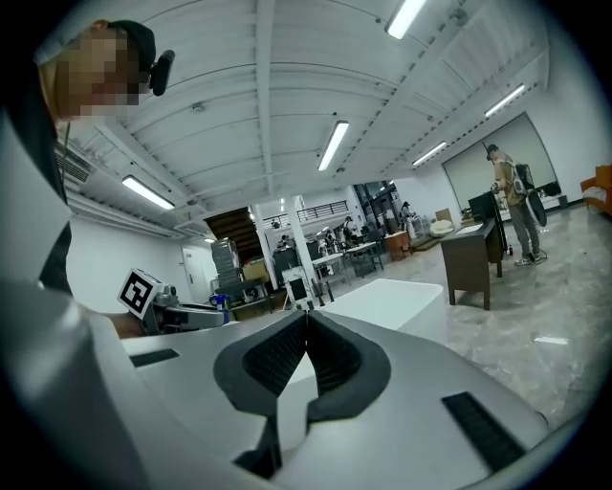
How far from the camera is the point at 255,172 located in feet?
9.235

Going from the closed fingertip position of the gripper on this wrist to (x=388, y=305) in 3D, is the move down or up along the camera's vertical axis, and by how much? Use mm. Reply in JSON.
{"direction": "down", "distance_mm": 389}

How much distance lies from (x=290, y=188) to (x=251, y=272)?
239.0 centimetres

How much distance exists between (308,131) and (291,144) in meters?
0.378

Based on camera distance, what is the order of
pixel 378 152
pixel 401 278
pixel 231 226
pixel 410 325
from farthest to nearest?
pixel 231 226 > pixel 378 152 > pixel 401 278 > pixel 410 325

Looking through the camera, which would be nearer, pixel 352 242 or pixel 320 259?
pixel 320 259

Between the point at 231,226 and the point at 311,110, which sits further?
the point at 231,226

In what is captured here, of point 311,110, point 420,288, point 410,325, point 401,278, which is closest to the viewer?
point 410,325

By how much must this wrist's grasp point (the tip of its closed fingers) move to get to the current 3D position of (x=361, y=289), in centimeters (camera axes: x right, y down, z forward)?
(54.4, 41.6, 125.0)

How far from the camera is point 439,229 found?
13.488 feet

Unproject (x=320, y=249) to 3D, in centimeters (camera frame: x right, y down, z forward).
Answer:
(34.6, 18.8, 381.6)

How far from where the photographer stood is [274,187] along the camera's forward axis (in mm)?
3662

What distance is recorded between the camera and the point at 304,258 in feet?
11.526

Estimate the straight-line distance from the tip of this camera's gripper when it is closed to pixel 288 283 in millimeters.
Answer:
2955

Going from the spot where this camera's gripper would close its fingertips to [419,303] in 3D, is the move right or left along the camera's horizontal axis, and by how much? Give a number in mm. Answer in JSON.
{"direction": "right", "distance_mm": 697}

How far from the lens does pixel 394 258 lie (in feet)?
13.598

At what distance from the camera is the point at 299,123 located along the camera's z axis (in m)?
1.867

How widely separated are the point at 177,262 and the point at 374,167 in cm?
696.4

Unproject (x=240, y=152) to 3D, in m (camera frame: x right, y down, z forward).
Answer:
(-1.124, -1.499, 2.089)

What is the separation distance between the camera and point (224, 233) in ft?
13.820

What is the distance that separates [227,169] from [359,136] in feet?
8.739

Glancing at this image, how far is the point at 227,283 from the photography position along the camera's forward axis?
11.209ft

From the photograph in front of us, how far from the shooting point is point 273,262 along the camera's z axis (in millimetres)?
3834

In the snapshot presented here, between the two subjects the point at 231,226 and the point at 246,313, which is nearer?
the point at 246,313

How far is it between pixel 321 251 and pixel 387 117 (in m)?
3.204

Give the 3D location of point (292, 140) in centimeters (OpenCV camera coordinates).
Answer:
(-26.6, -174.4, 218.9)

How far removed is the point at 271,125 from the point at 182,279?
16.170 feet
